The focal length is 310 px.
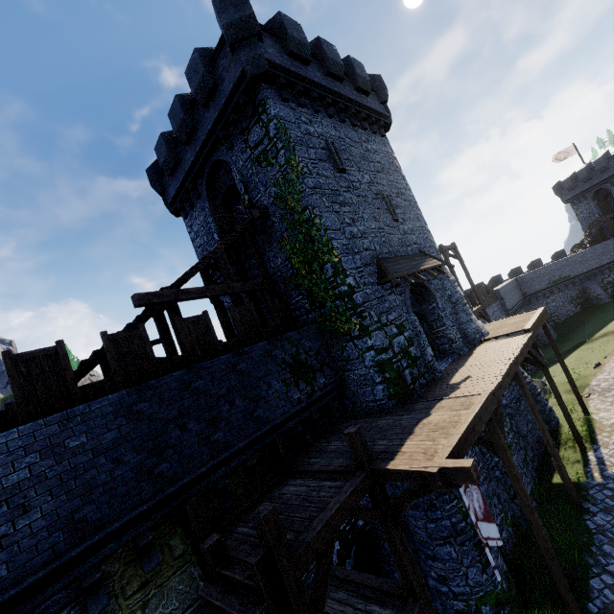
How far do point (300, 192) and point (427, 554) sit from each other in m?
12.9

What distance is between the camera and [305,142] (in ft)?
42.3

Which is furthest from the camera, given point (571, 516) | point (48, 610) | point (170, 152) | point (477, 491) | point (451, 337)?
point (170, 152)

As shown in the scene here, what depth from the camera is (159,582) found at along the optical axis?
6770mm

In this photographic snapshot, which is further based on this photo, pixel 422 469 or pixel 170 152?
pixel 170 152

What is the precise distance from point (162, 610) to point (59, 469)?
3865 millimetres

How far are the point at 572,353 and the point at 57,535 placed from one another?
3894cm

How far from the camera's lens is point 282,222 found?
12.9 meters

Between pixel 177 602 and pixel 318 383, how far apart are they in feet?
22.7

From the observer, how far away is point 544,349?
35.6 m

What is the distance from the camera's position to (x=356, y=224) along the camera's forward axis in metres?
13.3

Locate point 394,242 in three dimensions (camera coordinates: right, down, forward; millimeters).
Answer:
(4285, -3161, 14984)

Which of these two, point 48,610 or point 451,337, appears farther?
point 451,337

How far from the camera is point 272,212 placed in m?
13.4

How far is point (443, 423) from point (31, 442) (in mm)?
9251

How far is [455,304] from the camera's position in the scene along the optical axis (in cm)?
1677

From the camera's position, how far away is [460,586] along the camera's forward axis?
8.71 metres

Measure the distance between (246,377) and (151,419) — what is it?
114 inches

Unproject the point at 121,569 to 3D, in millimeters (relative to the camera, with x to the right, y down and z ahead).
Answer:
(-3881, 5485, 6418)

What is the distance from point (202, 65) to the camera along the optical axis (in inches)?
519

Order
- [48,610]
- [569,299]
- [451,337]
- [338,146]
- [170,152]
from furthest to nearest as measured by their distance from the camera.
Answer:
[569,299]
[170,152]
[451,337]
[338,146]
[48,610]

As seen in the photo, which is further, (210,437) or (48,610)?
(210,437)

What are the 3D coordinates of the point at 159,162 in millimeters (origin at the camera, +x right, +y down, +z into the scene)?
(-8432, -8267, 17578)
